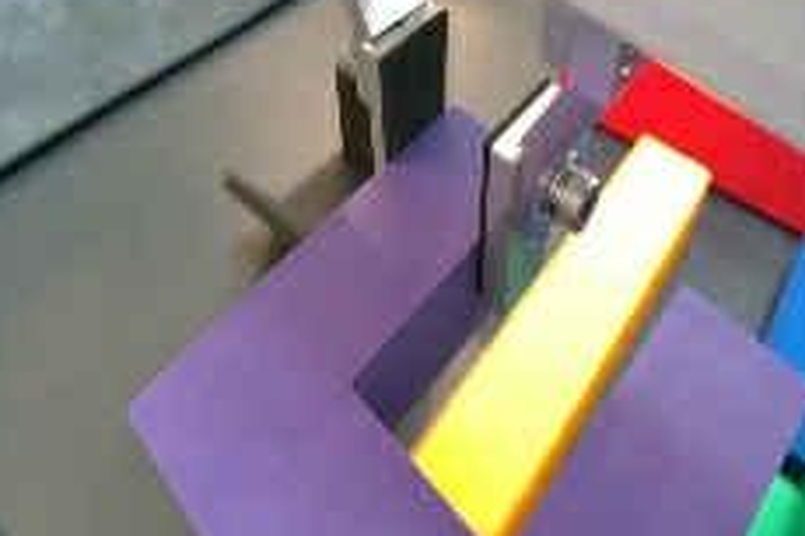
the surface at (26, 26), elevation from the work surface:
4.3 centimetres
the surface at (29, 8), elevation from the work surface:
4.7 centimetres
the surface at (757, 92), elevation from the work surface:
17.6 centimetres
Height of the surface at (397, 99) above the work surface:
13.1 centimetres
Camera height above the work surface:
21.0 centimetres
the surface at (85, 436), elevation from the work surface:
0.0 centimetres
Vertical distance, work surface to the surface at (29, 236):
0.0 centimetres
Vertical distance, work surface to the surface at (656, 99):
2.9 centimetres
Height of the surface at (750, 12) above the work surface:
18.2 centimetres
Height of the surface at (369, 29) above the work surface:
14.4 centimetres
